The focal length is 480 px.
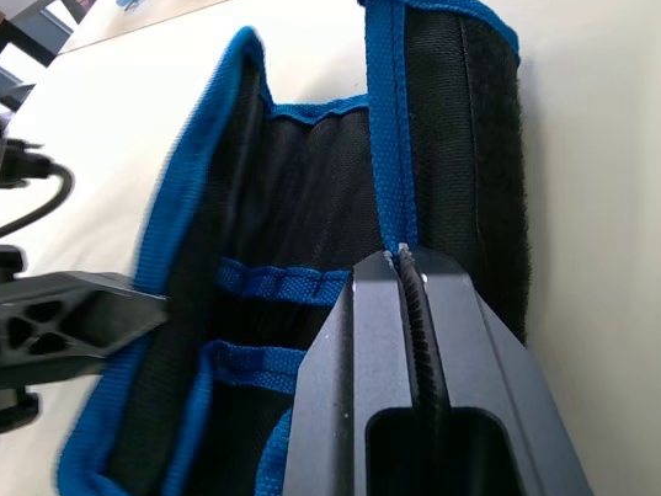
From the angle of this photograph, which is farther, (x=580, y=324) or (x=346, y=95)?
(x=346, y=95)

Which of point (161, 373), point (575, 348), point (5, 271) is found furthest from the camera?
point (5, 271)

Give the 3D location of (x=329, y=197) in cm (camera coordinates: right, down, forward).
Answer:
(0.0, -1.6, 15.6)

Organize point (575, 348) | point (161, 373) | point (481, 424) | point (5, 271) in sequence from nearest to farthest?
1. point (481, 424)
2. point (575, 348)
3. point (161, 373)
4. point (5, 271)

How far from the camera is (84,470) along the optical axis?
11.8cm

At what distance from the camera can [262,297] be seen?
0.152 m

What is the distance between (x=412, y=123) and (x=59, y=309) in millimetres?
102

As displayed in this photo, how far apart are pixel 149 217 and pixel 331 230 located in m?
0.053

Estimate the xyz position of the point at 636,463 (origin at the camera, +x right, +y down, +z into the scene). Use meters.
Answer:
(0.055, 0.039, 0.085)

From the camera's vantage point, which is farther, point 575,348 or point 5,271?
point 5,271

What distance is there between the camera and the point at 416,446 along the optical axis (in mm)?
61

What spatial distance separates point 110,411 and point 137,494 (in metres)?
0.021

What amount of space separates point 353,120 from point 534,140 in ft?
0.211

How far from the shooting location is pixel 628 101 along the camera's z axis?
0.383ft

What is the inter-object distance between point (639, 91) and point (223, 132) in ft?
0.382

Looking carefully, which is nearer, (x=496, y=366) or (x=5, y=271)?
(x=496, y=366)

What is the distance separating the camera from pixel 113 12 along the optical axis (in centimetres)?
51.9

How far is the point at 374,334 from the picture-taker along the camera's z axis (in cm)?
6.7

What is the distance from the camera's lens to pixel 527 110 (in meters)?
0.136

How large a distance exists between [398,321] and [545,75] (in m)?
0.105

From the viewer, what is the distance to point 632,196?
10.6 cm

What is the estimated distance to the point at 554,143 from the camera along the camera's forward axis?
0.409ft

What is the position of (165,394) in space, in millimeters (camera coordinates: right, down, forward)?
(-42, 37, 127)
